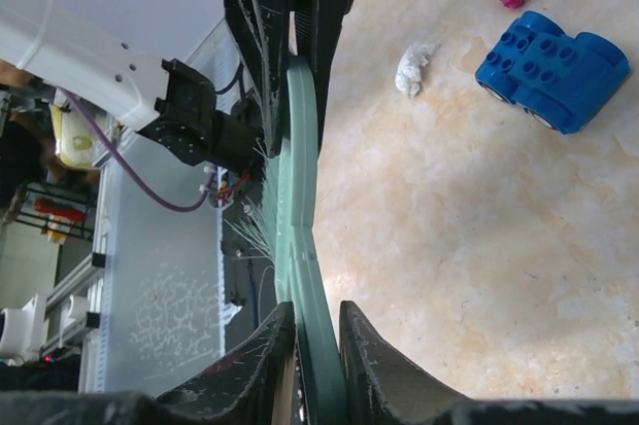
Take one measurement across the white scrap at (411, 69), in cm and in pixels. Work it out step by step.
Actual span ≈ 4.6 cm
Edge pixels: (403, 92), (421, 44)
Span in the image = √((421 - 403)² + (92 - 44)²) = 51 px
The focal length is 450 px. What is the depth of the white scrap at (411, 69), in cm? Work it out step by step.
Distance from the camera = focal length · actual span / span in the image = 450 · 4.6 / 51 = 40.6 cm
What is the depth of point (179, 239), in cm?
65.9
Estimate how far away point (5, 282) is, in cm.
436.2
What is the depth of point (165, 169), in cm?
76.1
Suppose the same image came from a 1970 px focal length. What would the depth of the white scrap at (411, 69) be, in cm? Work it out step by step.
Distance from the camera = focal length · actual span / span in the image = 1970 · 4.6 / 51 = 177.7 cm
